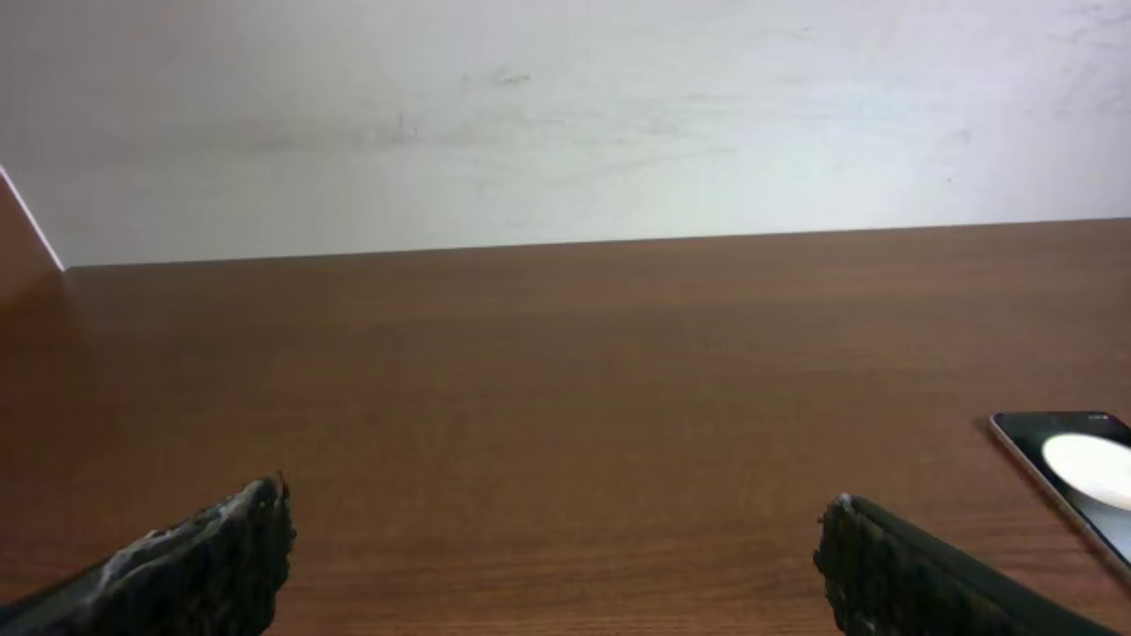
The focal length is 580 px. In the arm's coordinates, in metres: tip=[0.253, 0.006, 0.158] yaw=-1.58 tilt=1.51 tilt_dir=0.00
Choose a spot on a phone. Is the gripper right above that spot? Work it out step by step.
Phone: at (1022, 430)
Where the gripper would land: below the picture
Offset right in the picture: about 0.263 m
Offset up in the picture: about 0.198 m
Picture right, in the arm's axes = (cos(yaw), sin(yaw)) = (cos(-1.58), sin(-1.58)) = (-0.009, -1.000)
Picture up, in the arm's axes = (-sin(yaw), cos(yaw)) = (1.000, -0.009)
Move = offset right * picture right + offset up * picture up = 0.263 * (-0.009, -1.000) + 0.198 * (1.000, -0.009) = (0.196, -0.265) m
New position = tip + move = (0.253, 0.006) + (0.196, -0.265) = (0.449, -0.259) m
Length of the move = sqrt(0.196^2 + (-0.265)^2) = 0.330 m
Lined up (within 0.02 m)? 0.330 >= 0.02, so no
